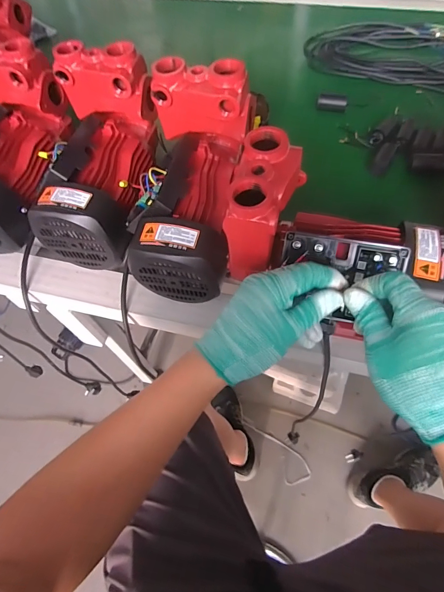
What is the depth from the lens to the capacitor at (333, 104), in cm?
67.5
